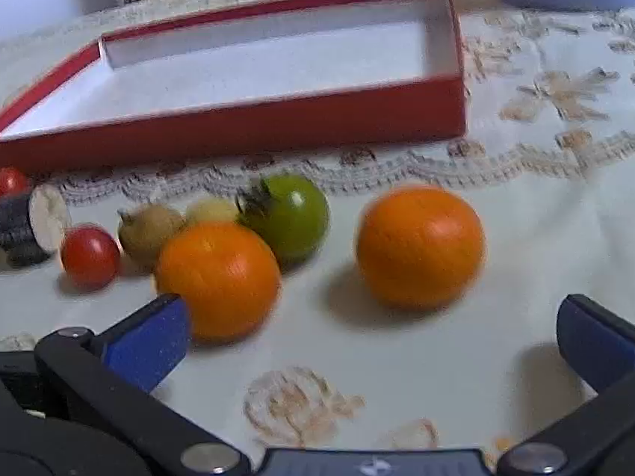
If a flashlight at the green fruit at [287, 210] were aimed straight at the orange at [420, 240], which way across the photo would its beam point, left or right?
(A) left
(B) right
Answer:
(B) right
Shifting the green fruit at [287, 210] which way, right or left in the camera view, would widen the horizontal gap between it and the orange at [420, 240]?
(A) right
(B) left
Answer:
(B) left
